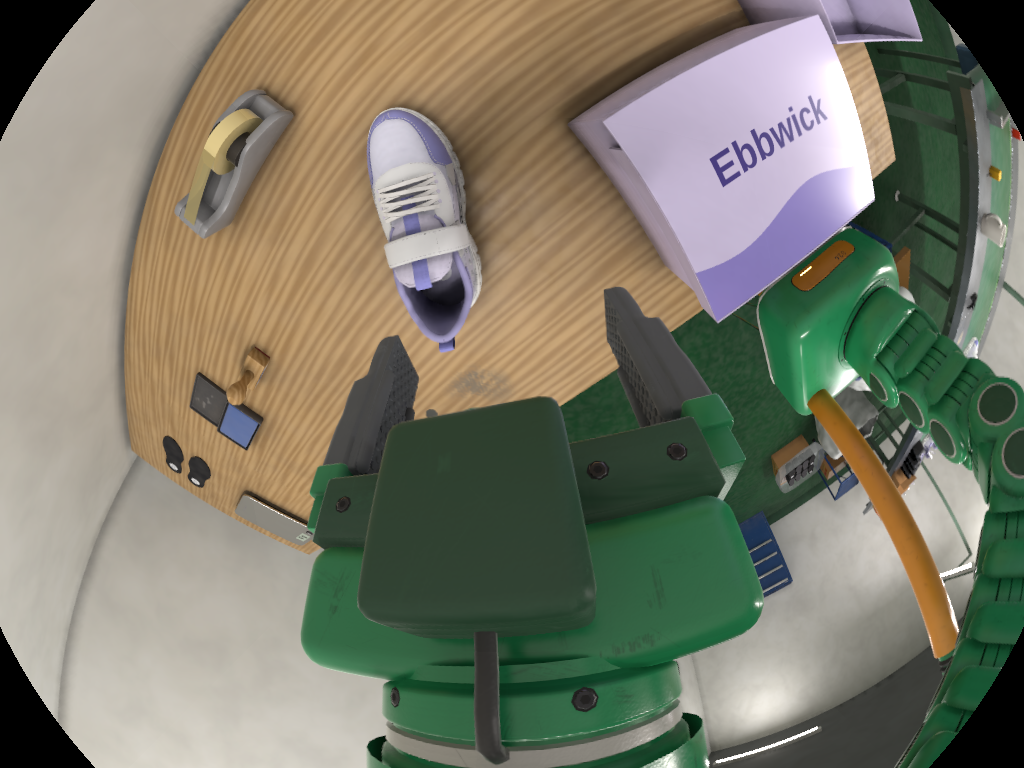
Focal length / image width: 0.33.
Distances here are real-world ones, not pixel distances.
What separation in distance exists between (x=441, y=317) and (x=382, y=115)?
201 mm

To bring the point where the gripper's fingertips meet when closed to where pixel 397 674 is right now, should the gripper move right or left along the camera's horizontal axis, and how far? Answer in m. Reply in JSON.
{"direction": "left", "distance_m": 0.017}

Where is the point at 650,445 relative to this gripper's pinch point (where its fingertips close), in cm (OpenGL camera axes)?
(3.4, -3.6, 8.8)

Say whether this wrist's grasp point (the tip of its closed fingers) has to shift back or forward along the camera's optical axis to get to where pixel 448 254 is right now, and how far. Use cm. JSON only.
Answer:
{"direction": "forward", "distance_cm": 9.7}

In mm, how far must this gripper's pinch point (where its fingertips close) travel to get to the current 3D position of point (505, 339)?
255

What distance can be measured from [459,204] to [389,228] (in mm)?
66

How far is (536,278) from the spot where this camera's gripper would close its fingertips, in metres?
0.23

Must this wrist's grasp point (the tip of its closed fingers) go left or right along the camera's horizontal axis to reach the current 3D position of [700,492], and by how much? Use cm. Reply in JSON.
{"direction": "right", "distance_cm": 4.1}

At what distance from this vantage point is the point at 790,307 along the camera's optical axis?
40.6 centimetres

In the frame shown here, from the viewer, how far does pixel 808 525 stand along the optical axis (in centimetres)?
284.0

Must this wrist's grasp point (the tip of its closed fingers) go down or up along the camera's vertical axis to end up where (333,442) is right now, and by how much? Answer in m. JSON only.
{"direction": "down", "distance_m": 0.043}

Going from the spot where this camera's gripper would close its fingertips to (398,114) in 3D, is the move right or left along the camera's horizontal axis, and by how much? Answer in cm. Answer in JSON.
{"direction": "left", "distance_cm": 8.8}

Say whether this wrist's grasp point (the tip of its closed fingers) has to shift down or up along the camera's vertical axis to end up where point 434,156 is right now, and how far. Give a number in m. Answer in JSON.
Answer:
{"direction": "up", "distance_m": 0.161}

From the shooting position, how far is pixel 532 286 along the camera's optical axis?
14.43 inches

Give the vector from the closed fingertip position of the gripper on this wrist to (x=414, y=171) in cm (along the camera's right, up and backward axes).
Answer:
(-7.3, 14.5, -6.9)

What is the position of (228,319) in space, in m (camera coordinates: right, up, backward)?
(-0.384, 0.087, -0.345)

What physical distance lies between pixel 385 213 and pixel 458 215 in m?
0.06

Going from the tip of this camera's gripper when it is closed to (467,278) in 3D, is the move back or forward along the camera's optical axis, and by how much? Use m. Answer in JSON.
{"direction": "forward", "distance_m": 0.118}

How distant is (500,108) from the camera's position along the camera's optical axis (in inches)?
9.49

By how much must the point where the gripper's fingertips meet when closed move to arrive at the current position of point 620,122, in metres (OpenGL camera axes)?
(0.072, 0.143, -0.008)
